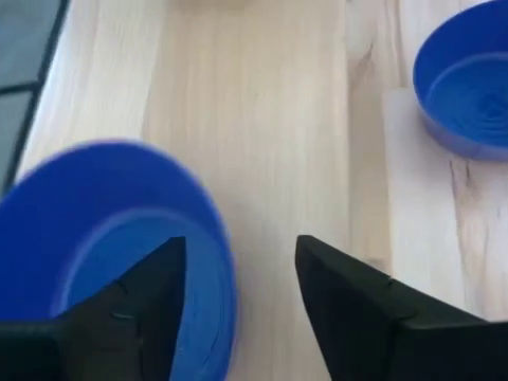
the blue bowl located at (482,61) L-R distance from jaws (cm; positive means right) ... 21
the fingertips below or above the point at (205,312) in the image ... above
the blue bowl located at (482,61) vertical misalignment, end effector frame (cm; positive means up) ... 6
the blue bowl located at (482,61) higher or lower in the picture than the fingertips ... higher
